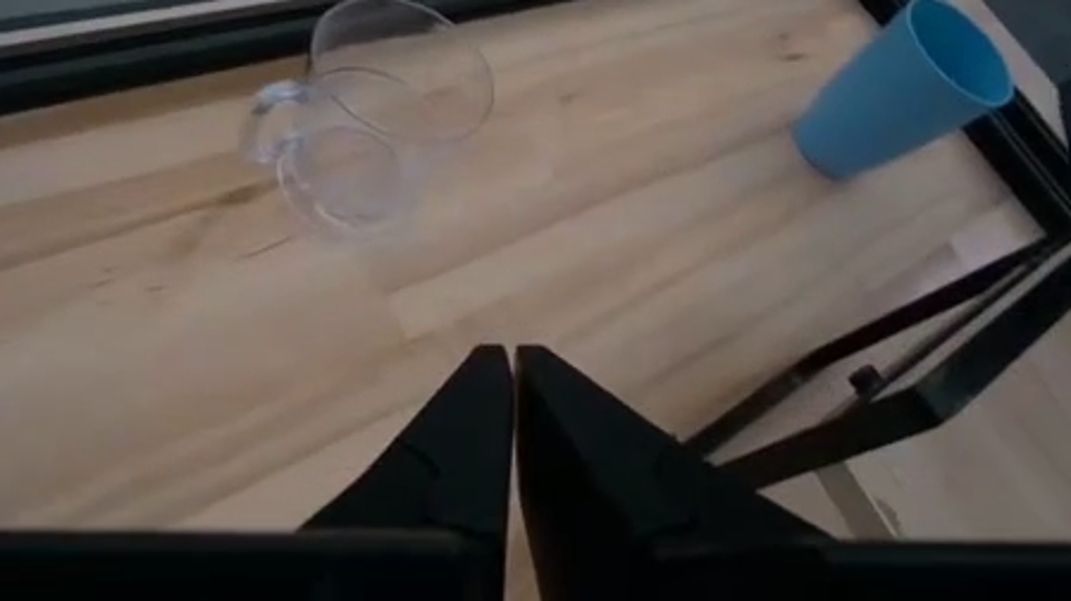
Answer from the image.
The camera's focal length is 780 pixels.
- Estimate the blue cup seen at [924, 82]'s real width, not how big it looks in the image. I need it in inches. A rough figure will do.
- approximately 3 in
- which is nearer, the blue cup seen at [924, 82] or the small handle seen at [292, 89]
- the small handle
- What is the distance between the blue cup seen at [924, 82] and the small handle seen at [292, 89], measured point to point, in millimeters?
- approximately 359 mm
